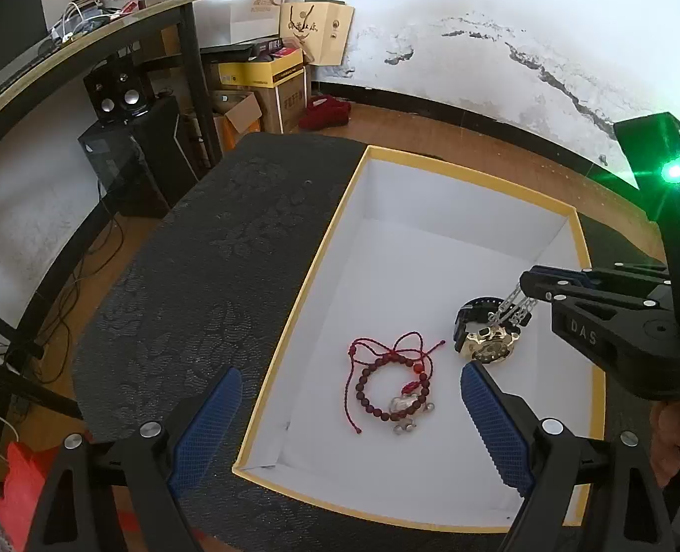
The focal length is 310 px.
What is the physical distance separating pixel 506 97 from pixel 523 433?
5.343 ft

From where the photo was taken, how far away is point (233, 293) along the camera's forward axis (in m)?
0.323

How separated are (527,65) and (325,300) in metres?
1.521

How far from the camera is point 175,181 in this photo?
908mm

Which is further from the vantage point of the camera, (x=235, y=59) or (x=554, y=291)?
(x=235, y=59)

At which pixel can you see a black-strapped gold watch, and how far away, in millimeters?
[486,344], 249 millimeters

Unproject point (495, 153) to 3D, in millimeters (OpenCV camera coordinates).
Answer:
(764, -612, 1282)

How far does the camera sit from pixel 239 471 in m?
0.136

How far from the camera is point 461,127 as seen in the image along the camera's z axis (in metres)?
1.394

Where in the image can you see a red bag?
(23, 478)

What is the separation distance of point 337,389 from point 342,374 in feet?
0.050

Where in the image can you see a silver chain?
[511,309]

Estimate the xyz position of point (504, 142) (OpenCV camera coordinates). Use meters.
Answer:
(0.873, -0.719, 1.349)

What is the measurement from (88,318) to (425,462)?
3.556ft

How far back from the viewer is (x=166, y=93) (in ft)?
2.416

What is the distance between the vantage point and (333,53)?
1180mm

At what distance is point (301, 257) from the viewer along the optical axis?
0.351m

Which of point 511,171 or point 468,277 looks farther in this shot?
point 511,171

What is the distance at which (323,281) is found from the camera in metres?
0.254

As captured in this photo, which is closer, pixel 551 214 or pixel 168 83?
pixel 551 214
